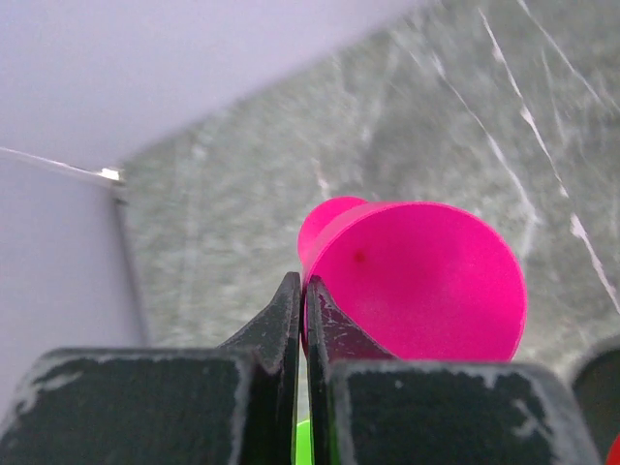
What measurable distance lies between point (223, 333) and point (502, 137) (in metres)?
0.38

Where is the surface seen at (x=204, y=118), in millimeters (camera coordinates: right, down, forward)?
(-139, -155, 504)

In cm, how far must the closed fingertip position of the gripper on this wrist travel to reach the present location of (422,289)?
6.1

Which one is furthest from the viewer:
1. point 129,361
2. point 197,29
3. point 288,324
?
point 197,29

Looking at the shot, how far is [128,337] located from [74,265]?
0.386ft

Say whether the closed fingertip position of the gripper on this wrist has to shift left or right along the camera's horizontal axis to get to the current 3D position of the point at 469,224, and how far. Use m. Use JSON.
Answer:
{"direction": "right", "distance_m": 0.064}

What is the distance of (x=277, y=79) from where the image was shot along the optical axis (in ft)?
1.55

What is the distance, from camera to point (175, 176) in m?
0.51

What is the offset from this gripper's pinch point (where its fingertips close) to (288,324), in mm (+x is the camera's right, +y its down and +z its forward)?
(-6, 3, -55)

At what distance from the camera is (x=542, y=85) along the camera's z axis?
0.38 metres

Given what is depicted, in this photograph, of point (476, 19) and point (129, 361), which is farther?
point (476, 19)

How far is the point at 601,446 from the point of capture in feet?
1.04

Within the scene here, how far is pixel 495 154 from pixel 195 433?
0.42 metres

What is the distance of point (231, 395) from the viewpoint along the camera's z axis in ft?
0.11

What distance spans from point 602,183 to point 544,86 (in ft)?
0.36

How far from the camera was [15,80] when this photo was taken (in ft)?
1.18

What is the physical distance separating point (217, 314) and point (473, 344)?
36.6 cm

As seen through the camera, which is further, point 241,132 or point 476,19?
point 241,132

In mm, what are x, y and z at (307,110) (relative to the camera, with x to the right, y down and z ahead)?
(-2, -149, 456)

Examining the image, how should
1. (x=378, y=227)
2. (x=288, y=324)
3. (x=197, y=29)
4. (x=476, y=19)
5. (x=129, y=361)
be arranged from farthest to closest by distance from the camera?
(x=476, y=19) → (x=197, y=29) → (x=378, y=227) → (x=288, y=324) → (x=129, y=361)

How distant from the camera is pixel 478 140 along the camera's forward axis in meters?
0.39

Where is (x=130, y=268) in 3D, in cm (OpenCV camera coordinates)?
(-26.0, 4.9, 54.9)

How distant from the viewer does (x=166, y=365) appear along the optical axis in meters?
0.03

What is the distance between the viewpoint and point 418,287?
7.11 inches

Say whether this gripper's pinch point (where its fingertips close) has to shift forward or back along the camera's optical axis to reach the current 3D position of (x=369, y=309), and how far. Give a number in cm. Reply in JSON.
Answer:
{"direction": "forward", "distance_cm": 3.5}

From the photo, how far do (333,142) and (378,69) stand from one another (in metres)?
0.10

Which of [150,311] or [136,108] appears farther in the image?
[150,311]
